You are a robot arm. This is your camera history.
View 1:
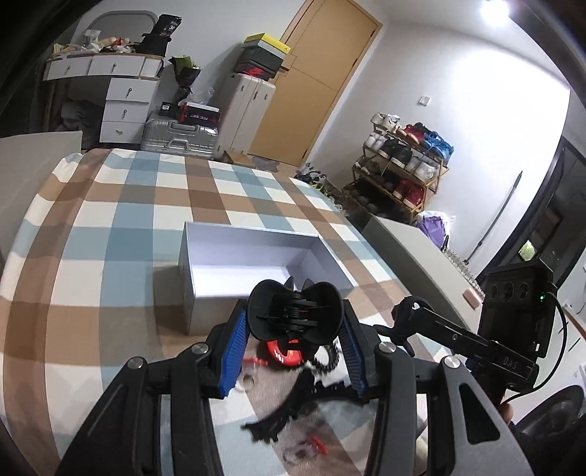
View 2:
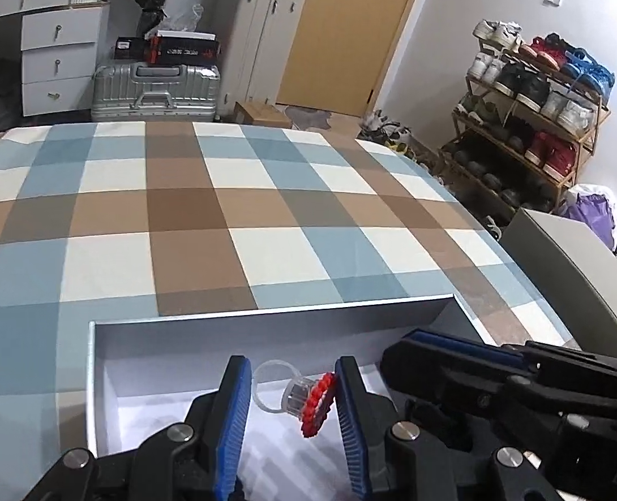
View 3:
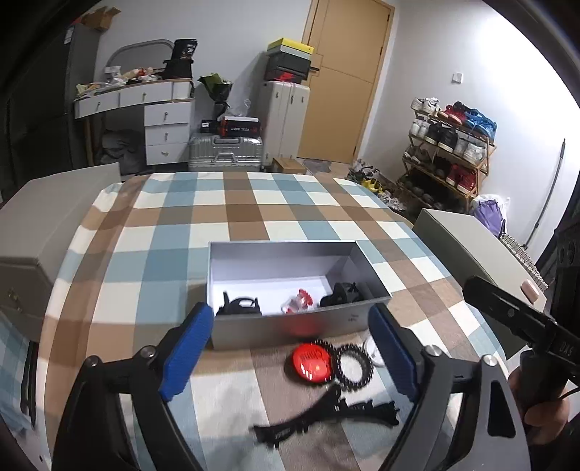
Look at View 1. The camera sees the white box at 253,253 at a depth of 28.5 centimeters.
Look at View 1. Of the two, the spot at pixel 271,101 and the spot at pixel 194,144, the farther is the spot at pixel 271,101.
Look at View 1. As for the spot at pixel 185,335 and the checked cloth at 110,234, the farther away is the checked cloth at 110,234.
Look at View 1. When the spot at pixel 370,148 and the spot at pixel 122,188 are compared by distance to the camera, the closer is the spot at pixel 122,188.
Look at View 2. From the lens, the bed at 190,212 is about 27.8 centimeters away.
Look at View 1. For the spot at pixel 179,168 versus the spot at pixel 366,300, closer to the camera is the spot at pixel 366,300.
